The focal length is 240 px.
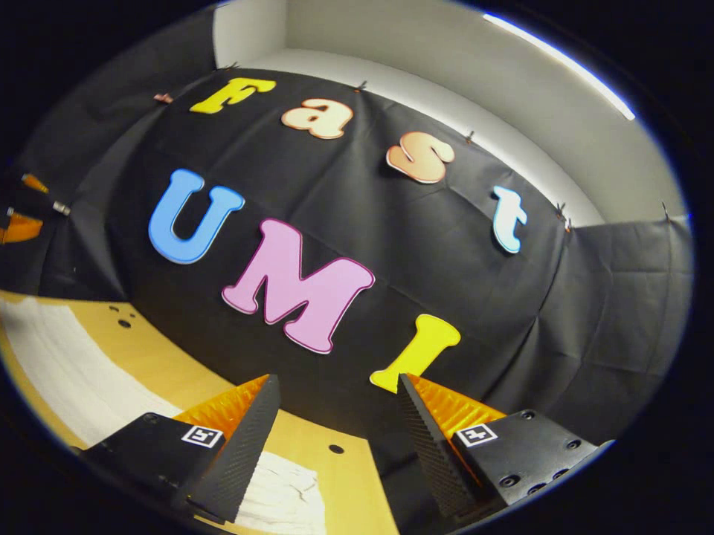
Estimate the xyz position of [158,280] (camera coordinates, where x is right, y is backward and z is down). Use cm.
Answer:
(-64.3, -57.3, 4.3)

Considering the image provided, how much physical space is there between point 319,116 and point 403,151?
33.0cm

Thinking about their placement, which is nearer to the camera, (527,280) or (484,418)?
(484,418)

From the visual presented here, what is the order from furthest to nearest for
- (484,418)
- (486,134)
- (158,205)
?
(486,134) > (158,205) > (484,418)

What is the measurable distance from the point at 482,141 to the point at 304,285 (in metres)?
1.017

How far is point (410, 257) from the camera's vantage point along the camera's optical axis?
2.176ft

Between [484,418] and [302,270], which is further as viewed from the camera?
[302,270]

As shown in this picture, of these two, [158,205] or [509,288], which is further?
[509,288]

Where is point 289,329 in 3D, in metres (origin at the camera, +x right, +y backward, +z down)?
(-0.182, -0.610, 0.192)

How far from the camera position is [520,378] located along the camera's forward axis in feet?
2.222

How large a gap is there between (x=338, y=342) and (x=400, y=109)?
97.3 centimetres

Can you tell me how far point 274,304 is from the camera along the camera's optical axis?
1.974 feet

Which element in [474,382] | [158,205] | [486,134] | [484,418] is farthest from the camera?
[486,134]

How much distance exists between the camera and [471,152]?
76.1 centimetres

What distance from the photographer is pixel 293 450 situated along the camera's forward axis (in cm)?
47.1

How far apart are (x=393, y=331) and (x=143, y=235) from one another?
890mm

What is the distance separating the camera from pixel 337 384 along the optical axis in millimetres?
642

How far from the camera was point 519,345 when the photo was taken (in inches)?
27.64

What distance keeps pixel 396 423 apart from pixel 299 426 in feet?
1.137

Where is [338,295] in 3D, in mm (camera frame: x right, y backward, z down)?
(-50, -623, 84)

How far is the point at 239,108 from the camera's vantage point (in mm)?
593

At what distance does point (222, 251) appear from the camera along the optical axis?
23.56 inches

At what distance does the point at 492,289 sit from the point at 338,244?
528 millimetres
